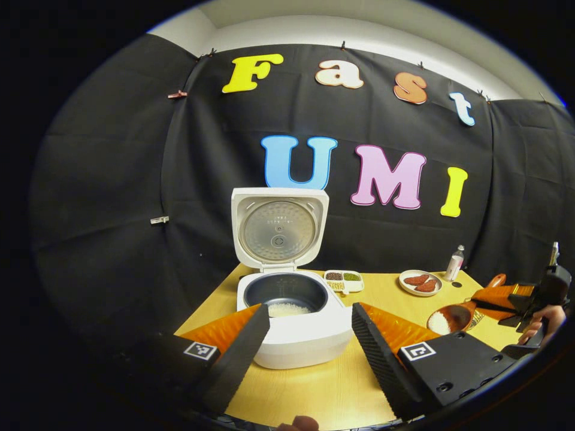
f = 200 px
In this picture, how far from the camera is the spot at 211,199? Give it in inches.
It's about 33.5 inches away.
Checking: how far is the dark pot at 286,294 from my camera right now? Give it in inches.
Around 20.2 inches.
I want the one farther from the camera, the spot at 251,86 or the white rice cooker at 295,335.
I'd go with the spot at 251,86.
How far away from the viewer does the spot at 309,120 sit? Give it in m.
The camera is 0.742 metres from the spot at 309,120.
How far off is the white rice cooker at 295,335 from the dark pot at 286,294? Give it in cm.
I get 26.8 centimetres.
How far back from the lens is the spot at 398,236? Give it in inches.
That's 31.0 inches.
